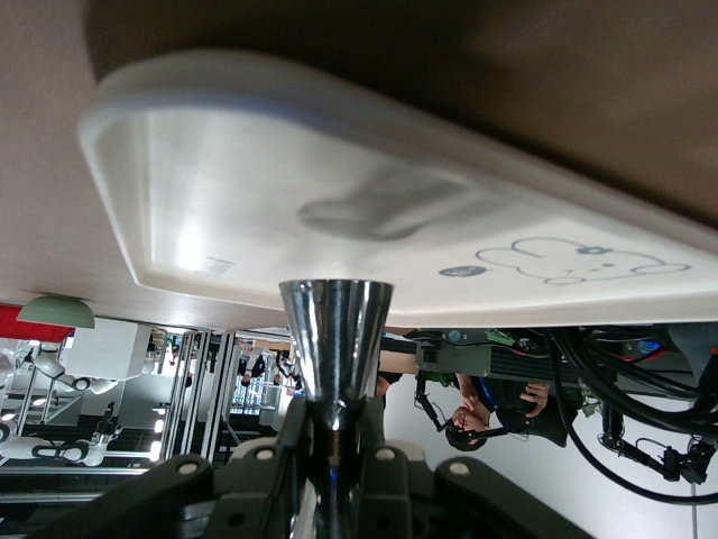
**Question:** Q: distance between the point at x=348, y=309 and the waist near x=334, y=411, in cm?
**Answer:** 3.3 cm

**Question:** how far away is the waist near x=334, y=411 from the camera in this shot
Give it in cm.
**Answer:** 13.6 cm

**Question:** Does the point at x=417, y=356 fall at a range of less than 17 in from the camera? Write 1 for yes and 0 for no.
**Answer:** 0

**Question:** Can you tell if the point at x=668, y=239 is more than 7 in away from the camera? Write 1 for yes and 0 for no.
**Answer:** 0

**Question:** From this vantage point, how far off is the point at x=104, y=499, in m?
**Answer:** 0.099 m

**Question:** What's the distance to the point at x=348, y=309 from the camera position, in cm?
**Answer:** 13.3 cm

